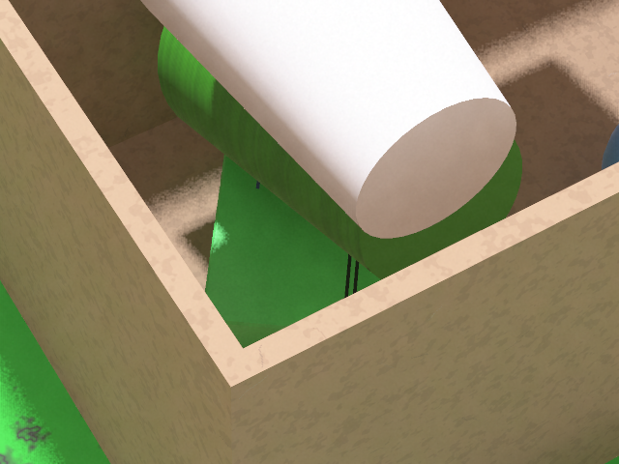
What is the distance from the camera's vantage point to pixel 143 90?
642 millimetres

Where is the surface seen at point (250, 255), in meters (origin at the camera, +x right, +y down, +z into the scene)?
(-0.019, 0.008, 0.598)

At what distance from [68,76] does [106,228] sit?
0.570 feet

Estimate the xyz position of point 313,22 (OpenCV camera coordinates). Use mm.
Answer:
(1, -54, 468)

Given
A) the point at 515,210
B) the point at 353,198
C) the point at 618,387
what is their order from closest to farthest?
the point at 353,198 < the point at 618,387 < the point at 515,210

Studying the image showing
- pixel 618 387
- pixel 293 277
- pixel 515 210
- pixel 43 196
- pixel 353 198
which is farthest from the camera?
pixel 515 210

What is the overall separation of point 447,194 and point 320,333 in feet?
0.273

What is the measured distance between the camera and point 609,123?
66.9cm

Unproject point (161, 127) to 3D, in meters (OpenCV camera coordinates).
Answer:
(-0.054, -0.038, 0.662)

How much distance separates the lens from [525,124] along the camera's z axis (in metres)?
0.668

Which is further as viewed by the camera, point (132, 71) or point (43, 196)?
point (132, 71)

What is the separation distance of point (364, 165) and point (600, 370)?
11.4 cm

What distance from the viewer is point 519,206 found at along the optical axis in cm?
64.7

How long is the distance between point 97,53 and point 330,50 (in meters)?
0.168

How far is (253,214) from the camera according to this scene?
608mm

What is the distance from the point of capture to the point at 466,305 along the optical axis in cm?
44.5

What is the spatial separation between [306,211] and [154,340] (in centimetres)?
10.3

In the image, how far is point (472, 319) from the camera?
17.81 inches

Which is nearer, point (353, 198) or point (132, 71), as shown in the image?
point (353, 198)

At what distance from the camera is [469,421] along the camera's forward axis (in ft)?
1.647

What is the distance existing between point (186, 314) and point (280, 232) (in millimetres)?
186

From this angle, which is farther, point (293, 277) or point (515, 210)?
point (515, 210)

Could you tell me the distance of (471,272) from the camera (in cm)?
43.2
